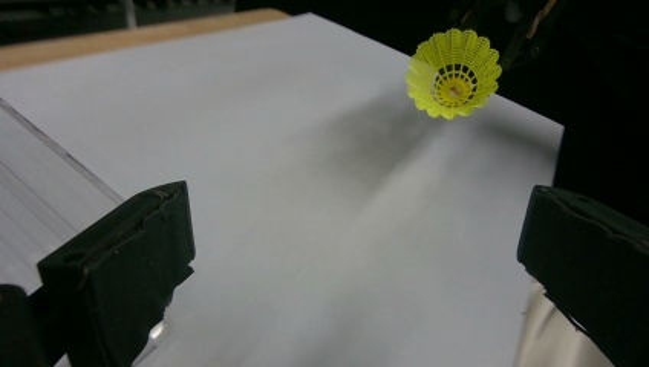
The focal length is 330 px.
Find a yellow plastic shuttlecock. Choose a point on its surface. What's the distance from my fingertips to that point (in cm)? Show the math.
Where the fingertips would meet: at (352, 205), depth: about 11.4 cm
Yellow plastic shuttlecock: at (453, 71), depth: about 25.5 cm
Forward = object depth - fingertip depth = 25.5 - 11.4 = 14.1 cm
Right of the fingertips: about 9.0 cm
Down from the fingertips: about -9.4 cm
Total distance = sqrt(forward^2 + right^2 + down^2) = sqrt(14.1^2 + 9.0^2 + (-9.4)^2) = 19.2 cm
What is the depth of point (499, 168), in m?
0.39
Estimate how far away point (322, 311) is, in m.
0.21
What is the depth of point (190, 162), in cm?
28.4
